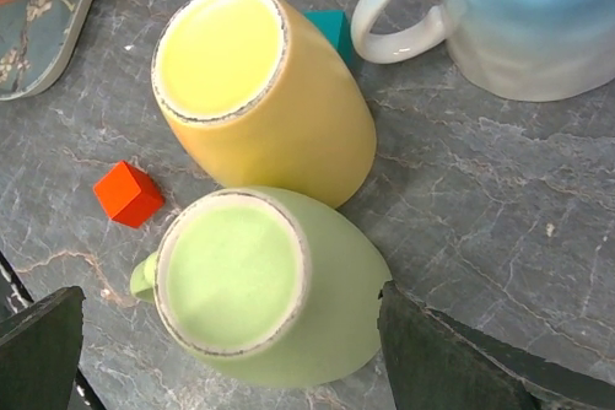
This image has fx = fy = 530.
what's the forward distance to the pale green mug at [262, 278] from the fingertips along the approach axis
Answer:
16 mm
Is the gripper going to be short of the yellow mug at [254, 85] even after moving 100 mm in the direction it points?
[1] No
[2] Yes
Answer:
1
what sideways move puts the gripper in line with the pale green mug at [262, 278]?
Answer:
right: 10 mm
